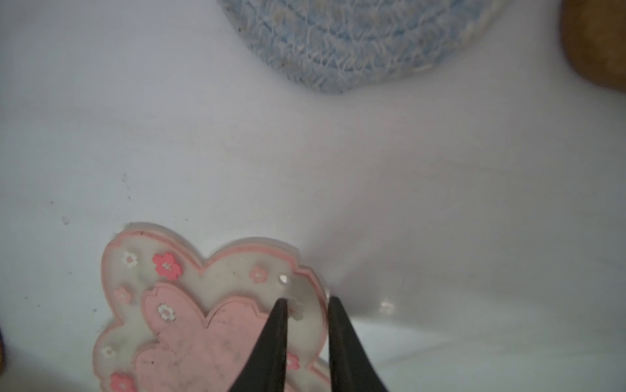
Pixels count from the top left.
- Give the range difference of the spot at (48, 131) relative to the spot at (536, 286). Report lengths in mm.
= 27
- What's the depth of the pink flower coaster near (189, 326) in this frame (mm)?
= 114
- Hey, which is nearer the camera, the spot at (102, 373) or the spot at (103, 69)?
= spot at (103, 69)
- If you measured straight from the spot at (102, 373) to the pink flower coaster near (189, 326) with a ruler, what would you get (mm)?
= 84
